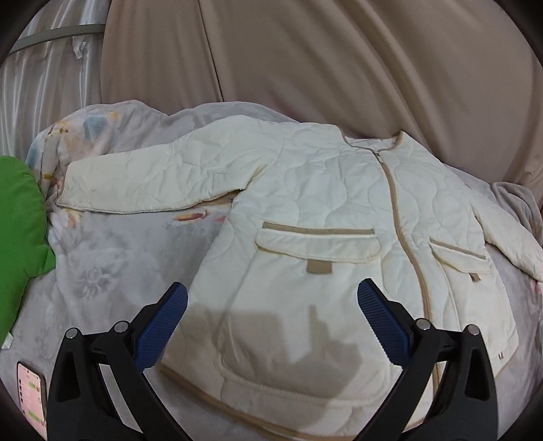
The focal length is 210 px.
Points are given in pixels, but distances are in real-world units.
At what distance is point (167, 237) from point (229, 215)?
97 mm

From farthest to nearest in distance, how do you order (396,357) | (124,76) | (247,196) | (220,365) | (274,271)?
1. (124,76)
2. (247,196)
3. (274,271)
4. (220,365)
5. (396,357)

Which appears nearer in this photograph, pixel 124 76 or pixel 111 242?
pixel 111 242

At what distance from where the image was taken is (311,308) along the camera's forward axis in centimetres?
18.4

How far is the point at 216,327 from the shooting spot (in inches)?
6.48

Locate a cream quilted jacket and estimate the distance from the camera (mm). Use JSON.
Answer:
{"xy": [305, 210], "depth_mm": 283}

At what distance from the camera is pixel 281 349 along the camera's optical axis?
15.2 centimetres

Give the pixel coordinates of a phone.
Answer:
[32,397]

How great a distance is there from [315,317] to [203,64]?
23.08 inches

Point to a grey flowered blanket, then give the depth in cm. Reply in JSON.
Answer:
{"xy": [112, 271], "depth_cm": 21.6}

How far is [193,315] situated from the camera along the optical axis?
0.17 meters

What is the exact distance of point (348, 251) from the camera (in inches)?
9.20

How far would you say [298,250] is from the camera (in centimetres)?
23.6

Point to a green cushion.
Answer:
(20, 237)

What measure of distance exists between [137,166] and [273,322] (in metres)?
0.37

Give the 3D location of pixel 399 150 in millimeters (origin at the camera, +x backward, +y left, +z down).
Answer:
(-404, -301, -170)

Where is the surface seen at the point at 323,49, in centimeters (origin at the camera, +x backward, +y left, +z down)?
(-32.5, -11.4, -37.5)

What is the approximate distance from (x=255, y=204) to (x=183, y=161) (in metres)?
0.17

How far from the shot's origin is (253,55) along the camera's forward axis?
0.38m

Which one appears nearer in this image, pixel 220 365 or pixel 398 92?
pixel 220 365

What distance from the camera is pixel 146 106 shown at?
0.46 m
